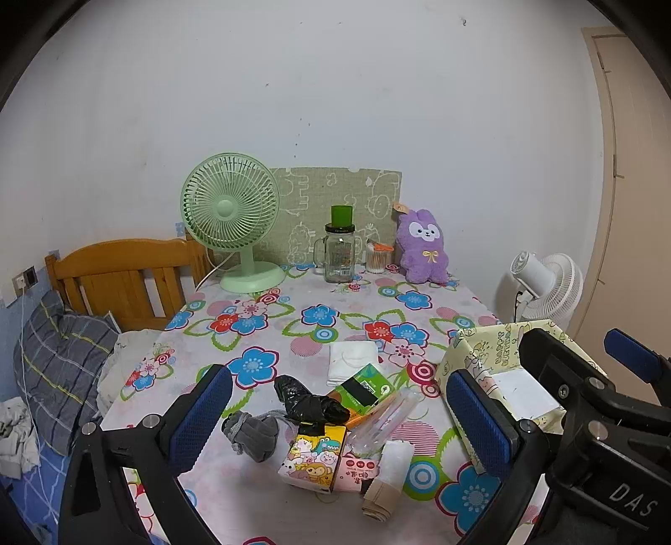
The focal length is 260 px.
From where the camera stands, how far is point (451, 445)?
0.24 m

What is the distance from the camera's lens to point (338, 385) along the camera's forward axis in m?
0.30

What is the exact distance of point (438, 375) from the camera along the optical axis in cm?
32.0

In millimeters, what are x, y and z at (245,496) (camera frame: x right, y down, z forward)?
(-93, 203, 186)

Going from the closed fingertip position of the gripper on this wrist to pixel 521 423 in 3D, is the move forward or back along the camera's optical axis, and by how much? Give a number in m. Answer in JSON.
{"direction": "back", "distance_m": 0.068}

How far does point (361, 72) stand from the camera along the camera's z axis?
0.52 m

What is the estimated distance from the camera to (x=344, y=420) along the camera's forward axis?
240 mm

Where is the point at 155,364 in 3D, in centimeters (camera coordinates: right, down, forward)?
(-30.5, 12.0, 34.2)

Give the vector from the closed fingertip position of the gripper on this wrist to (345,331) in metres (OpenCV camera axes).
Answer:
(0.014, 0.033, 0.326)

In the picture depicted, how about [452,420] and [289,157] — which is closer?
[452,420]

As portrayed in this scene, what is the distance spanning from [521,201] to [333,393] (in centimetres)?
90.0

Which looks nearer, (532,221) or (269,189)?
(269,189)

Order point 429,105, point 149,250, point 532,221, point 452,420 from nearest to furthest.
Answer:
point 452,420
point 429,105
point 149,250
point 532,221

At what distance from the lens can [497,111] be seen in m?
0.57

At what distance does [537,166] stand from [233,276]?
42.68 inches

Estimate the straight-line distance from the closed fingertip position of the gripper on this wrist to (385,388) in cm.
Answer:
17.3

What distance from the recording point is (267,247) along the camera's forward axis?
28.87 inches

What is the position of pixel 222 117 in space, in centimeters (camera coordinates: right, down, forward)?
(-32.7, -49.3, 54.8)

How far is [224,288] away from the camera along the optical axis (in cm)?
60.1

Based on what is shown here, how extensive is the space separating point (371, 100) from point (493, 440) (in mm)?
768

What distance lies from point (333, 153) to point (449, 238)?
1.456ft

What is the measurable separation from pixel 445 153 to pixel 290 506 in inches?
33.68

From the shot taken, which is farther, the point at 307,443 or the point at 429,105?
the point at 429,105

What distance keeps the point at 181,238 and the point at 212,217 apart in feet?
1.05

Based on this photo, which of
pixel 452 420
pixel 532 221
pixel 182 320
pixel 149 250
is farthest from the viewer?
pixel 532 221

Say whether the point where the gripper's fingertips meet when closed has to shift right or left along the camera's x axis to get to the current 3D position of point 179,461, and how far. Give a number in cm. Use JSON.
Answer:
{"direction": "left", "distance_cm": 5.1}

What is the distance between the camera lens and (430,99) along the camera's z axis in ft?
1.85
